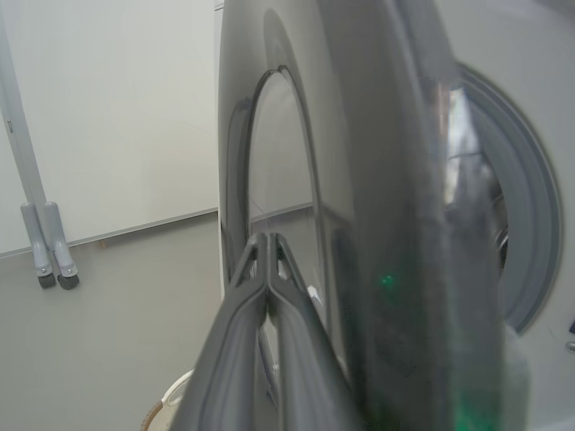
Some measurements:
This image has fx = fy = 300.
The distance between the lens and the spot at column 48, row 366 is 0.62m.
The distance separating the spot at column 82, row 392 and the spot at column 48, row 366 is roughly 0.13m.
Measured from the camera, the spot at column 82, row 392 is 0.58m away.
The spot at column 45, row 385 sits 0.58m from the camera.
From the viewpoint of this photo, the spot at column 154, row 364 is 0.64m away.
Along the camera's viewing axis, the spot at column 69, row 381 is 0.60m out.
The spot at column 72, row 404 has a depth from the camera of 0.55m.
